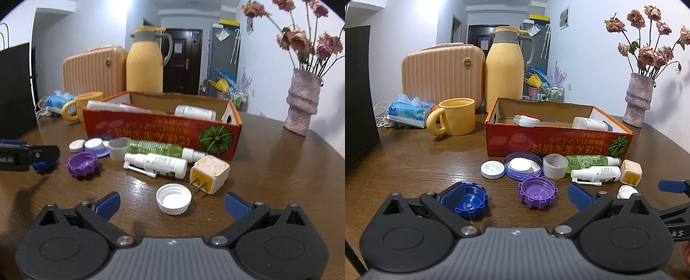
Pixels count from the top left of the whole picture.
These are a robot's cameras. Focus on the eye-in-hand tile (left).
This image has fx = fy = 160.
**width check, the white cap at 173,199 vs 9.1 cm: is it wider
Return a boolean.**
False

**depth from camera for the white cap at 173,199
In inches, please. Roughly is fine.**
It's 7 in away.

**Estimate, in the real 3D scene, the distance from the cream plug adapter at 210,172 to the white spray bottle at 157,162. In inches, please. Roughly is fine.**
~3 in

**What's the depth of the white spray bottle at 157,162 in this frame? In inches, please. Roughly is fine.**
I'd estimate 9 in.

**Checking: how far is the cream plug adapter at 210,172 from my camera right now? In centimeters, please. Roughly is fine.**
20 cm.

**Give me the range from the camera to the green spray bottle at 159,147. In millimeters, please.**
Depth: 252 mm.

